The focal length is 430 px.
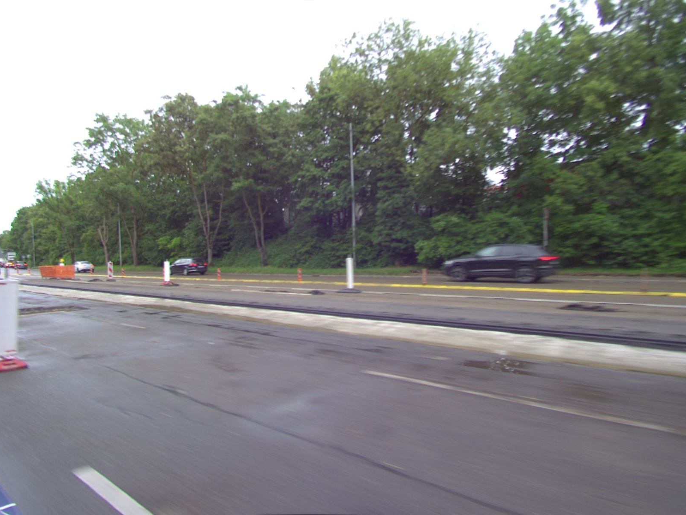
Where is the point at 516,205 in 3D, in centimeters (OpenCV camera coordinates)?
(994, -291, 2555)

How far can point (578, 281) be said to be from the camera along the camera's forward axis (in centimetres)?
1981

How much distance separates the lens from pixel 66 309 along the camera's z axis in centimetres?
1460

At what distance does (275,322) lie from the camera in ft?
34.4

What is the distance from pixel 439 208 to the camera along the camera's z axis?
32.7m

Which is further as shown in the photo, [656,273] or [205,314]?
[656,273]

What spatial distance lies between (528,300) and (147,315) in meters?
11.1

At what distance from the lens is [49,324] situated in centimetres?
1059

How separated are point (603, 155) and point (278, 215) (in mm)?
28896

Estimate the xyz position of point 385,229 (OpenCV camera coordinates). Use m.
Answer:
(2.59, -1.68, 26.98)

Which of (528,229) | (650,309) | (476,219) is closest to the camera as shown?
(650,309)

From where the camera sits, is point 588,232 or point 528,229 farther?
point 528,229

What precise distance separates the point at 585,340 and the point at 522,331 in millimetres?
1033

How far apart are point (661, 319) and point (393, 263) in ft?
61.7

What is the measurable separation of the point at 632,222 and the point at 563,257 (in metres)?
5.58

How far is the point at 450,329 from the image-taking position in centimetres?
874

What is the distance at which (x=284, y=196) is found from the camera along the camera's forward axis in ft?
146

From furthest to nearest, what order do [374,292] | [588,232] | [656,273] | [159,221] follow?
[159,221] > [588,232] > [656,273] > [374,292]

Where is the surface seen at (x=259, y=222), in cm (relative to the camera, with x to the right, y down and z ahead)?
(-749, -302, 3770)

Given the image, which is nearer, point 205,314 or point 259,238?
point 205,314

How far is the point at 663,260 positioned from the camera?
21.1 metres

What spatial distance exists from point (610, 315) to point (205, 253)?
1484 inches

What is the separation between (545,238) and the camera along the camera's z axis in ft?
72.1
